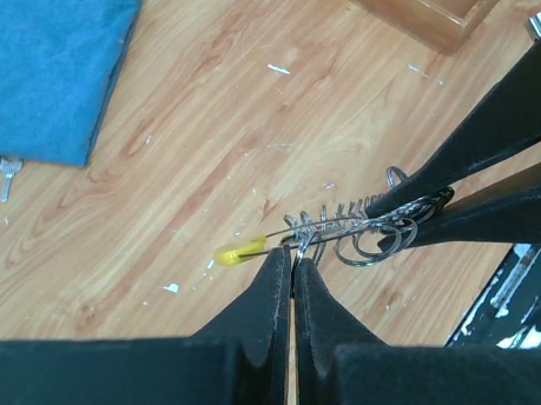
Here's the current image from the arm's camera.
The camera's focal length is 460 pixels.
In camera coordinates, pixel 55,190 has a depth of 48.5 centimetres.
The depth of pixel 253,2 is 53.2 centimetres.
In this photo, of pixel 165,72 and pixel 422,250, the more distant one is pixel 165,72.
